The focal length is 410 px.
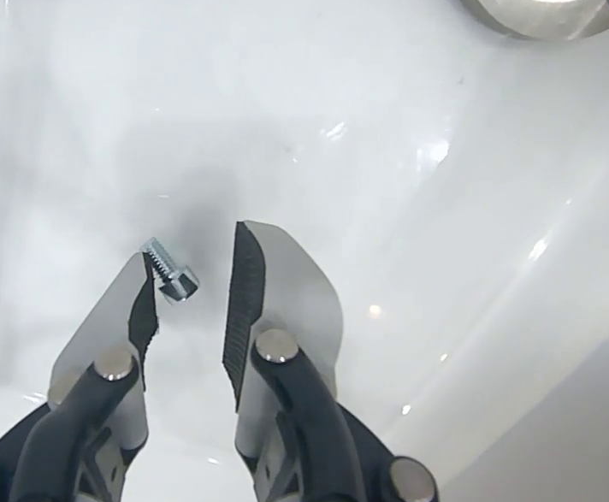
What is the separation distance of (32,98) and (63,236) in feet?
0.160

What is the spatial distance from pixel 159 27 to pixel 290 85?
0.041 metres

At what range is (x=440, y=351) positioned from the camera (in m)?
0.174

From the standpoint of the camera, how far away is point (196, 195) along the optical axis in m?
0.133

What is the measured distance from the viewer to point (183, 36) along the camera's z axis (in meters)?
0.108

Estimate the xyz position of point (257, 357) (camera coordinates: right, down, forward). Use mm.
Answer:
(-11, 22, 86)

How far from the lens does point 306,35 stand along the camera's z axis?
114 mm

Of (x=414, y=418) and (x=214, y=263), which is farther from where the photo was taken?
(x=414, y=418)

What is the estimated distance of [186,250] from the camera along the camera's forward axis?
142 mm

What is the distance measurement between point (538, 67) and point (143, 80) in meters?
0.113

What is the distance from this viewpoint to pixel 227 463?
202mm

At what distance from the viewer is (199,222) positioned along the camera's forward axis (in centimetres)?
13.8

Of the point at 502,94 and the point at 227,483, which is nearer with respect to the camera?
the point at 502,94

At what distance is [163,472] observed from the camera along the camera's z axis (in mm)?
200

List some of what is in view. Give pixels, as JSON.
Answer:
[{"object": "small bolt", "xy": [174, 280]}]

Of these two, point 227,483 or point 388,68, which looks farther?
point 227,483

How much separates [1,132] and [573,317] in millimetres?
210

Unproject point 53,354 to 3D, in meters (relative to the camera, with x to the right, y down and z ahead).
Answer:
(-0.106, 0.045, 0.158)
